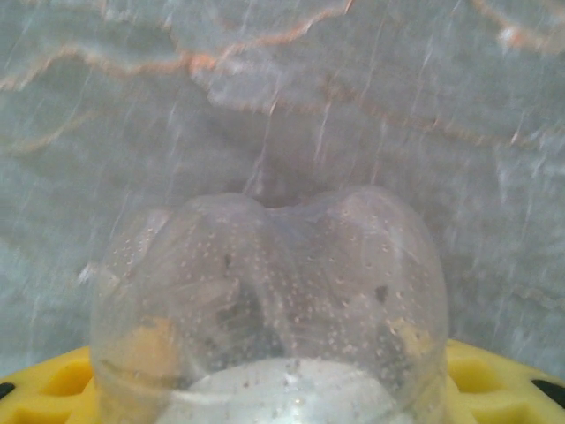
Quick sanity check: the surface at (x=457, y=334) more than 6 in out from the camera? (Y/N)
N
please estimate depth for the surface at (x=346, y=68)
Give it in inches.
In this image, the depth of the surface at (x=346, y=68) is roughly 4.1 in.
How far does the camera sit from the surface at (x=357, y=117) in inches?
The camera is separated from the surface at (x=357, y=117) by 4.1 in.
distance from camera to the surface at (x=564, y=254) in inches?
The camera depth at the surface at (x=564, y=254) is 4.3 in.
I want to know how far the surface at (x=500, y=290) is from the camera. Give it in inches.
The estimated depth of the surface at (x=500, y=290) from the camera is 4.2 in.
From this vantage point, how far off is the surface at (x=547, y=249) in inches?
The surface at (x=547, y=249) appears at a camera distance of 4.3 in.
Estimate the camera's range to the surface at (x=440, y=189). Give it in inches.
The surface at (x=440, y=189) has a depth from the camera of 4.2 in.
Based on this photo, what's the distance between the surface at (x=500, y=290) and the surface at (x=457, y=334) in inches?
The Euclidean distance from the surface at (x=500, y=290) to the surface at (x=457, y=334) measures 0.8 in.
